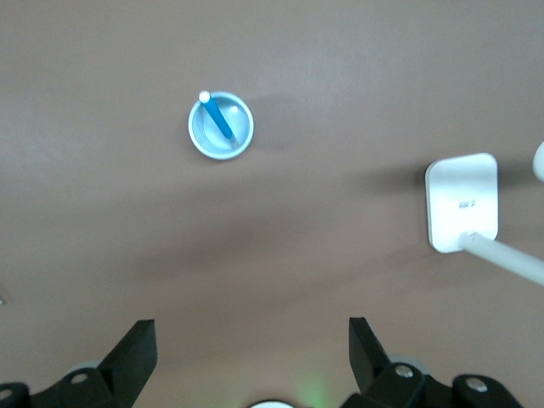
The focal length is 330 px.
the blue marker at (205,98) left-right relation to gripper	left
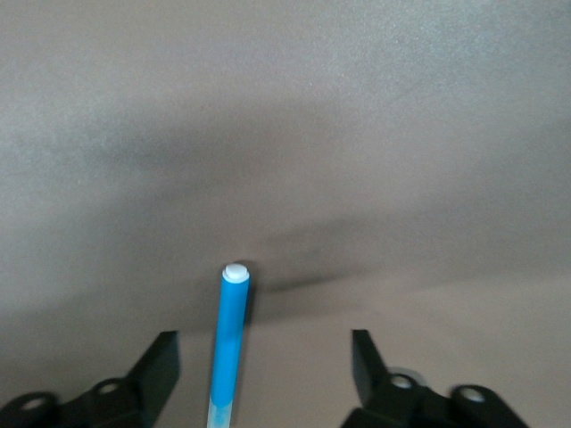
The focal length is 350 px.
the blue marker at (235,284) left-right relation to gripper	left
